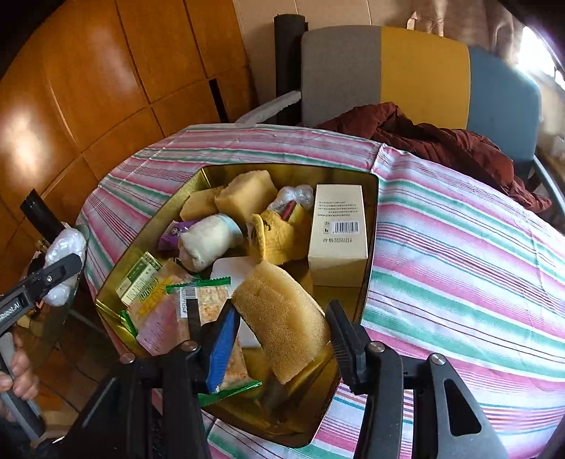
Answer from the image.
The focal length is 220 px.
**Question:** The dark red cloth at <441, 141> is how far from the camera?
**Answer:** 0.368 meters

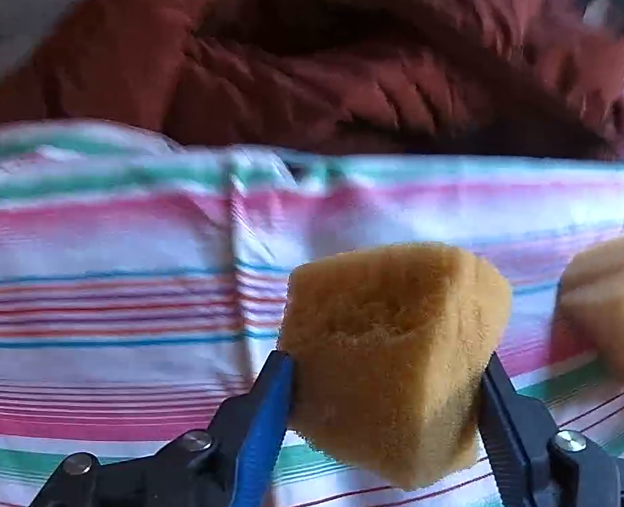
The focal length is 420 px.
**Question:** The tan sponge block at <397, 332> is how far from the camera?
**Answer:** 0.098 meters

